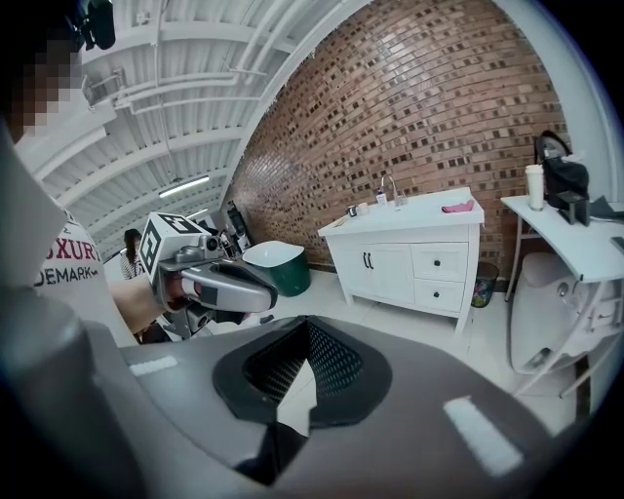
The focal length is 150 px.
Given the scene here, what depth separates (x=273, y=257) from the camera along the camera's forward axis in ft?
7.241

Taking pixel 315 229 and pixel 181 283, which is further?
pixel 315 229

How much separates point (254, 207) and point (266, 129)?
1699 millimetres

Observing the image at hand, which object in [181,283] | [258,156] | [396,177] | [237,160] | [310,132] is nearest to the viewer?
[181,283]

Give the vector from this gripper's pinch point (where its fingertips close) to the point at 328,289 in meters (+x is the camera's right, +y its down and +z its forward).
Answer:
(0.208, 0.511, 1.654)

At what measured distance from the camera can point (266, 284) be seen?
0.144 m

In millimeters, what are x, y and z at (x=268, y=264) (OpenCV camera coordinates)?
(-620, 293, 2058)

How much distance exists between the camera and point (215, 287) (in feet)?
0.393

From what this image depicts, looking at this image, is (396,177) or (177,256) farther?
(396,177)

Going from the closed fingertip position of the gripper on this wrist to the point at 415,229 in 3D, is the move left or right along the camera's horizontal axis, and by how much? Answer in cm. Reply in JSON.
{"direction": "right", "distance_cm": 56.3}

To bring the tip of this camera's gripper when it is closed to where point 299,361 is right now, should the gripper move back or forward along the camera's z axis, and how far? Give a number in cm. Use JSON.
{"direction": "back", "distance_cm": 2.1}

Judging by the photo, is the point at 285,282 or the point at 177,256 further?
the point at 285,282

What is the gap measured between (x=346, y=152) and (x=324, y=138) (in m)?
0.331

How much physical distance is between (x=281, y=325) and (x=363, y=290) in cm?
121.8

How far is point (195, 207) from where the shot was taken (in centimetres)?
443.2

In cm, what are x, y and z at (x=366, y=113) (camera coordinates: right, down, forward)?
(48.7, -117.3, 101.6)

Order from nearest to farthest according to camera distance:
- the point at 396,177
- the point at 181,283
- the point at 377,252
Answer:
the point at 181,283 → the point at 377,252 → the point at 396,177

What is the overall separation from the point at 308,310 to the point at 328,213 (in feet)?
3.863

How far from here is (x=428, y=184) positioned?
965mm

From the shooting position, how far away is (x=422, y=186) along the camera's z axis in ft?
3.304

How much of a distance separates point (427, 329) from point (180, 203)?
6199 millimetres

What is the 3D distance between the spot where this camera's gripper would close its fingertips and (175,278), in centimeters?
14.2

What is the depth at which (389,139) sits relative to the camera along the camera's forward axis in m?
1.014

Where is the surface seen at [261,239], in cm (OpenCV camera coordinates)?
(-127.1, -12.8, 363.3)

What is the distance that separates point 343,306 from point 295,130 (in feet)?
7.088

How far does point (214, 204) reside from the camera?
487.3 cm

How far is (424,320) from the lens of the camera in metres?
0.846
